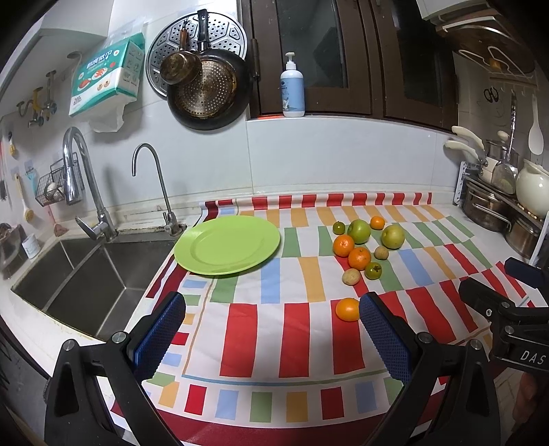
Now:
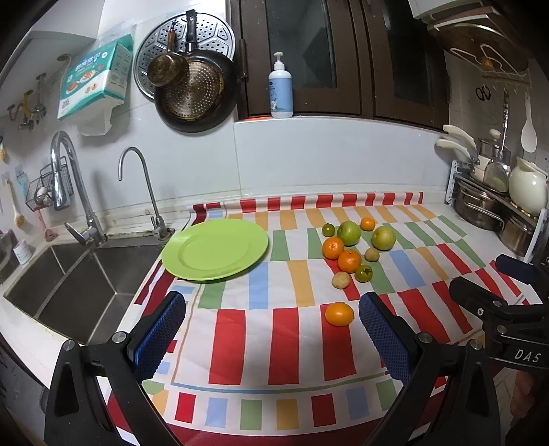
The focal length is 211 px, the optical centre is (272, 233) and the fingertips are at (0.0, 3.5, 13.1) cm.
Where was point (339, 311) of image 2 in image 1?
[349, 307]
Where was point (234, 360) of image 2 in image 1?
[246, 353]
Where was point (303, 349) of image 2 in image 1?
[313, 343]
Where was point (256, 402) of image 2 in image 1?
[266, 395]
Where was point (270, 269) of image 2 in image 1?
[281, 265]
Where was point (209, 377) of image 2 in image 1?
[220, 369]
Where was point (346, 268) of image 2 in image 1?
[356, 265]
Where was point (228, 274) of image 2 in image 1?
[240, 270]
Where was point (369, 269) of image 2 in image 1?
[379, 267]
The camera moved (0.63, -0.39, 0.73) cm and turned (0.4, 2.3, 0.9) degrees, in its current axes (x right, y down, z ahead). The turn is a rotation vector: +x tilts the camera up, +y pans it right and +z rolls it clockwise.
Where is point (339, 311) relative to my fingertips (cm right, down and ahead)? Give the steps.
In image 1: (349, 307)
Lens distortion: small
With the camera's turn undone = (349, 307) rotated by (-0.4, -2.3, -0.9) degrees = (341, 306)
Parallax in y = 306 - 311 = -5 px, too small to triangulate
Depth ≈ 24.6 cm
Right of the camera ≈ 8.5 cm
Down from the camera ≈ 10.0 cm
From the fingertips = (right, down, depth) - fingertips = (8.5, 10.0, 24.6) - (0.0, 3.5, 13.1) = (8.5, 6.5, 11.5) cm
Would the fingertips close on that exact spot? no
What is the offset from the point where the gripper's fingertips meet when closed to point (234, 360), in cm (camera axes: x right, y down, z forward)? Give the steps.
In image 1: (246, 353)
Lens distortion: too large to triangulate
Depth ≈ 21.9 cm
Right of the camera ≈ -4.5 cm
Down from the camera ≈ 15.4 cm
From the fingertips = (right, down, depth) - fingertips = (-4.5, 15.4, 21.9) - (0.0, 3.5, 13.1) = (-4.5, 11.9, 8.8) cm
Would the fingertips close on that exact spot? no
